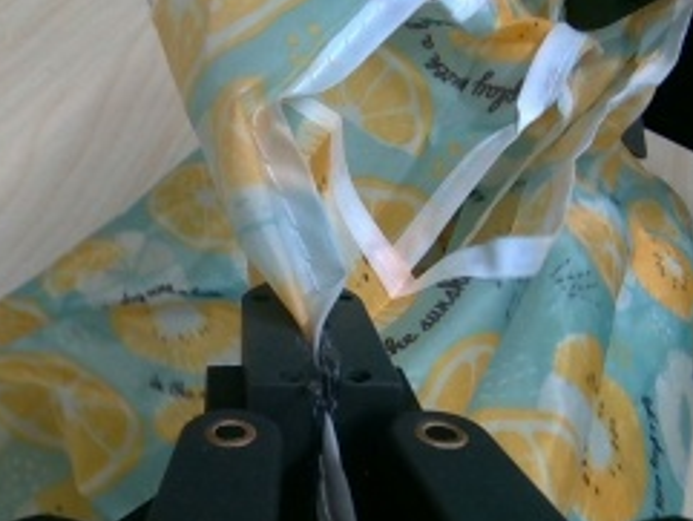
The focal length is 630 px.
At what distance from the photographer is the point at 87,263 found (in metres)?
0.217

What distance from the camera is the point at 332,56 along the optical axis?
5.15 inches

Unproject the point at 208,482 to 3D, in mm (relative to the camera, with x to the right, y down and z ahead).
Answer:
(-14, 23, 62)

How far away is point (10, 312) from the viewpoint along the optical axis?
197 mm

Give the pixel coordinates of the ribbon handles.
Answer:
(438, 214)

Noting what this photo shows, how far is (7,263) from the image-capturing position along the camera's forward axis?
22.4 centimetres

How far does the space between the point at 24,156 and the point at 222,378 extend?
214mm

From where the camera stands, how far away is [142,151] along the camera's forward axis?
0.933 feet

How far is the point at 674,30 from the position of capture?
243 millimetres

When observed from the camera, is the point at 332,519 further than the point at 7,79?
No

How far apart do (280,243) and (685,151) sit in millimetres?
427

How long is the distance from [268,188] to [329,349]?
0.033 m

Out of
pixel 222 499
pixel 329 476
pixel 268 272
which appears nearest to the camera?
pixel 222 499

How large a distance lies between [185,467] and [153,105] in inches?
10.77

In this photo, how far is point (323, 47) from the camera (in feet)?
0.424

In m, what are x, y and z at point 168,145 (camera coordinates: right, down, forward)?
(-0.086, -0.055, 0.293)

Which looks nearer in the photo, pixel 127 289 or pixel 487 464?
pixel 487 464

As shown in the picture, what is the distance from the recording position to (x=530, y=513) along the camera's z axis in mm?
62
